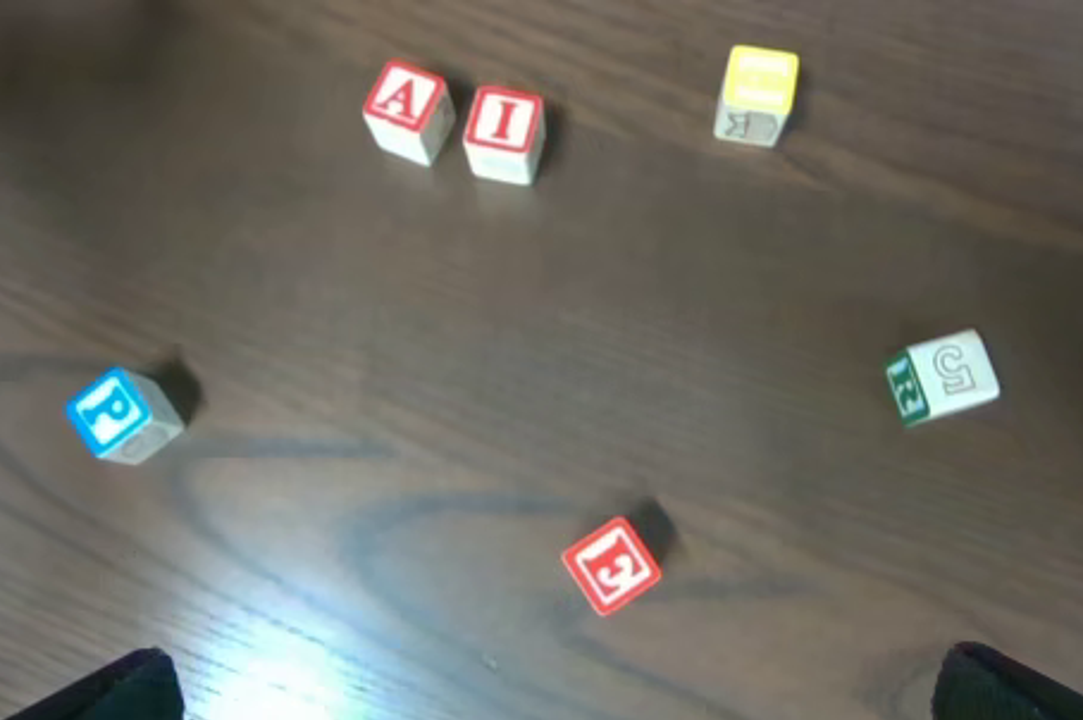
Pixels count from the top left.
The white cube at 502,134 is placed, relative to the green-lettered cube at 943,380, to the left in this shot.
Looking at the image, the white cube at 502,134 is positioned relative to the green-lettered cube at 943,380 in this vertical direction: up.
